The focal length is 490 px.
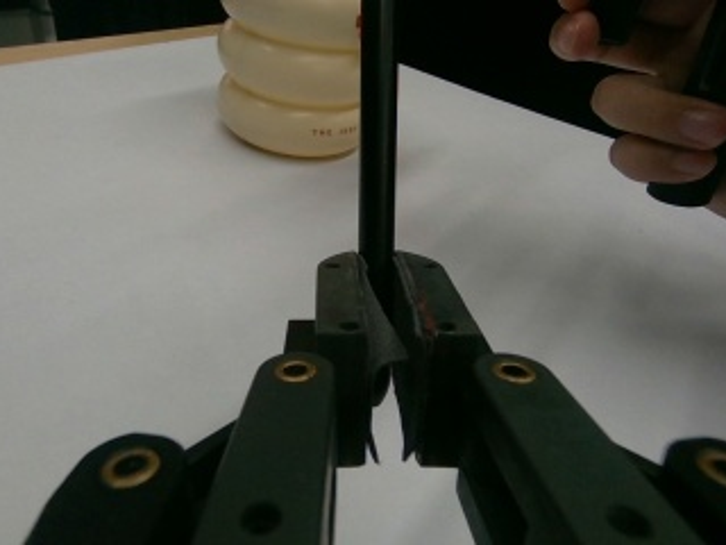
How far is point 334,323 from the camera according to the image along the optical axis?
0.08 meters

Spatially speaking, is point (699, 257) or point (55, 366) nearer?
point (55, 366)

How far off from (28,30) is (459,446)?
1.87m

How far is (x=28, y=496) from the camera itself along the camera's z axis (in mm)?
125

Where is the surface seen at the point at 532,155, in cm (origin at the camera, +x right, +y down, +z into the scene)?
(13.0, -9.1, 39.2)

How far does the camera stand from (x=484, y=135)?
1.335 ft

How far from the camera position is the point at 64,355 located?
162mm

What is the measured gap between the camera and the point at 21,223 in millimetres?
208

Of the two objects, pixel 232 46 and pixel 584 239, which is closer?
pixel 232 46

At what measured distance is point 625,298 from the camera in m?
0.26

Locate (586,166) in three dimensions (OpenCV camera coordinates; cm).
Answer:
(17.2, -8.2, 39.4)

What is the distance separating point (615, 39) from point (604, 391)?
139 mm

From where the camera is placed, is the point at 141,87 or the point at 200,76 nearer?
the point at 141,87

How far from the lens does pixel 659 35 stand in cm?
20.6

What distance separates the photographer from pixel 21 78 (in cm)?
32.3

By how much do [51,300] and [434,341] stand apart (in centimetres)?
16.5

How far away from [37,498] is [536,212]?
0.959ft

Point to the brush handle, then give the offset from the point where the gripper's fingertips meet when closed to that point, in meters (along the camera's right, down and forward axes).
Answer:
(375, 137), offset (0.001, -0.032, -0.024)
